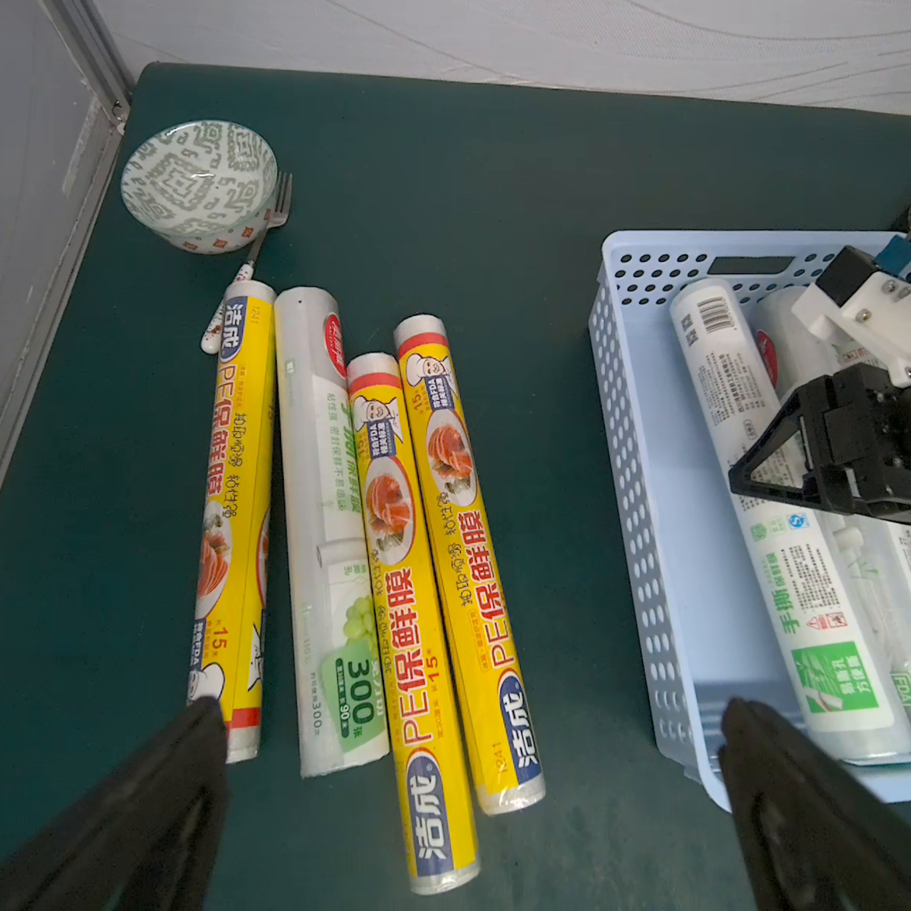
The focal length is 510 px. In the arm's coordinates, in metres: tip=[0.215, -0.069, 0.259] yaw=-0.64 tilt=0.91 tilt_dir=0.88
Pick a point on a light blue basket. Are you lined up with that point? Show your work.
Light blue basket: at (710, 650)
Spot straight below the gripper: (458, 706)
Offset right in the picture ≈ 0.168 m
Offset up in the picture ≈ 0.031 m
Picture right, in the arm's axes = (cos(yaw), sin(yaw)) = (cos(-0.64), sin(-0.64)) = (0.802, -0.597)
Picture up, in the arm's axes = (-sin(yaw), cos(yaw)) = (0.597, 0.802)
Move = offset right × picture right + offset up × picture up = 0.168 × (0.802, -0.597) + 0.031 × (0.597, 0.802) = (0.153, -0.075) m
New position = tip + move = (0.215, -0.069) + (0.153, -0.075) = (0.368, -0.144) m
Distance to move = √(0.153² + (-0.075)²) = 0.170 m
Lined up (within 0.02 m)? 0.170 ≥ 0.02, so no
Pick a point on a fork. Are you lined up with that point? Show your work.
Fork: at (249, 267)
Spot straight below the gripper: (458, 706)
Offset right in the picture ≈ -0.182 m
Offset up in the picture ≈ 0.312 m
Picture right, in the arm's axes = (cos(yaw), sin(yaw)) = (cos(-0.64), sin(-0.64)) = (0.802, -0.597)
Picture up, in the arm's axes = (-sin(yaw), cos(yaw)) = (0.597, 0.802)
Move = offset right × picture right + offset up × picture up = -0.182 × (0.802, -0.597) + 0.312 × (0.597, 0.802) = (0.040, 0.359) m
New position = tip + move = (0.215, -0.069) + (0.040, 0.359) = (0.255, 0.290) m
Distance to move = √(0.040² + 0.359²) = 0.361 m
Lined up (within 0.02 m)? 0.361 ≥ 0.02, so no
